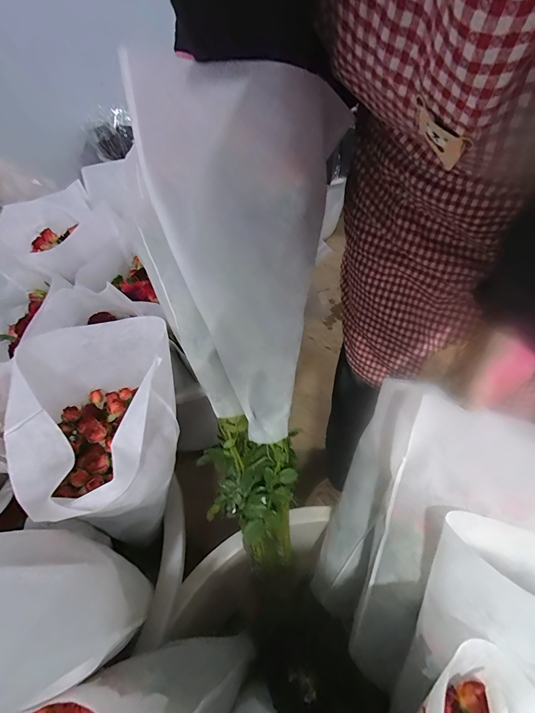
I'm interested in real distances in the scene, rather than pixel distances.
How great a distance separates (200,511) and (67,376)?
0.828 metres

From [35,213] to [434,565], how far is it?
883 mm

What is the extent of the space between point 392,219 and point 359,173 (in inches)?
3.04

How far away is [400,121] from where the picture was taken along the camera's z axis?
24.5cm

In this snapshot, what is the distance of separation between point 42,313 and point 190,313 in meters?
0.260

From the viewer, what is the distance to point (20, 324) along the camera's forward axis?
0.621 metres

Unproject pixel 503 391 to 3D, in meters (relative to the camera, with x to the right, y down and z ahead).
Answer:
(0.250, 0.038, 0.350)

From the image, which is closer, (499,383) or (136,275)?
(499,383)

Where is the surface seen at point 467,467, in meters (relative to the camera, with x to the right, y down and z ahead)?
(0.208, 0.115, 0.343)

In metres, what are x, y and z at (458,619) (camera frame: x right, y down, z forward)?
(0.176, 0.243, 0.305)

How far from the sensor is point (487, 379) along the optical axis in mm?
362

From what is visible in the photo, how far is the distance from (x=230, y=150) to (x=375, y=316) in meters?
0.374

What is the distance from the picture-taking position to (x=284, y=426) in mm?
446

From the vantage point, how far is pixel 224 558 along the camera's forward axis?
0.508 metres

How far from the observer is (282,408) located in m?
0.436

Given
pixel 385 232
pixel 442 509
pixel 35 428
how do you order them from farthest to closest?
1. pixel 385 232
2. pixel 442 509
3. pixel 35 428

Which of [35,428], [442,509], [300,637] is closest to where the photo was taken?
[35,428]

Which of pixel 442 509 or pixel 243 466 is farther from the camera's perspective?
pixel 243 466

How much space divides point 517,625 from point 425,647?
12.3 centimetres

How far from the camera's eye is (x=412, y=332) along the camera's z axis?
519mm

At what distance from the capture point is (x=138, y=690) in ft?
0.886

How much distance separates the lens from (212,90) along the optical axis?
243 millimetres

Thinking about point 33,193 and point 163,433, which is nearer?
point 163,433
